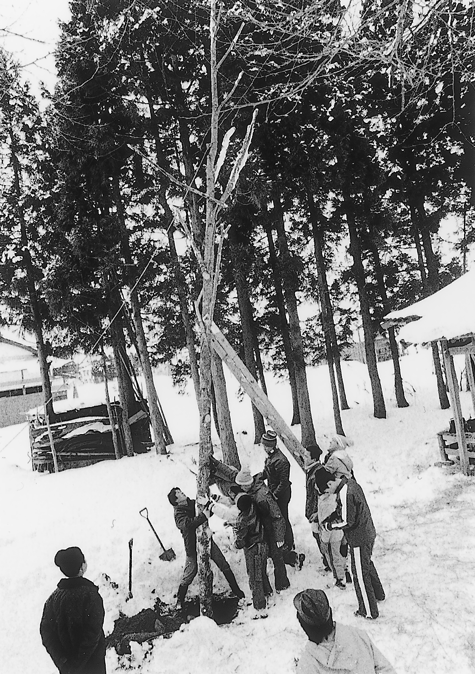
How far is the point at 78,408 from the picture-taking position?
16875 millimetres

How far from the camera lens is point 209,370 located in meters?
6.21

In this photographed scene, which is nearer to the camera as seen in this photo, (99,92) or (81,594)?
(81,594)

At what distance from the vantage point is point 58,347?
15.0m

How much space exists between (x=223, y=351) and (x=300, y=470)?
494 cm

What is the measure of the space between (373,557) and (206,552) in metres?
2.35

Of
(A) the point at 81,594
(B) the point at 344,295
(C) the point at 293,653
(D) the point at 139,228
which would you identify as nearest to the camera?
(A) the point at 81,594

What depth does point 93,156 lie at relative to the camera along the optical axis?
12.5 meters

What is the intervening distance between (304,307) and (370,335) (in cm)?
307

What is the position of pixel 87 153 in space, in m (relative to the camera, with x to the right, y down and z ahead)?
(-4.18, -5.12, 12.44)

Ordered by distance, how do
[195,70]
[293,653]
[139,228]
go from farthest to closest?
[139,228], [195,70], [293,653]

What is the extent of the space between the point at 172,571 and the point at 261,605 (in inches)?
70.4

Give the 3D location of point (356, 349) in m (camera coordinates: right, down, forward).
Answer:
(10.45, 1.13, 39.19)

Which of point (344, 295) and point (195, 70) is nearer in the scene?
point (195, 70)

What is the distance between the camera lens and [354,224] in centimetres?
1486

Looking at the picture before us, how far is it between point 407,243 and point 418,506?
1122 centimetres

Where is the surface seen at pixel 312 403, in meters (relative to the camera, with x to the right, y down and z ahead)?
(3.99, 3.52, 23.64)

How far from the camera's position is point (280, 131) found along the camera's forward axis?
1274 cm

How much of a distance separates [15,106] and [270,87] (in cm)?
823

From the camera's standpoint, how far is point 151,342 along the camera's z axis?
16.9 m

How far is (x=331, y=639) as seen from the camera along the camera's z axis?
8.56 ft

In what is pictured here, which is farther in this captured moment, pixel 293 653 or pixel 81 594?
pixel 293 653

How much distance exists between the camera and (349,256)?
16.1 metres
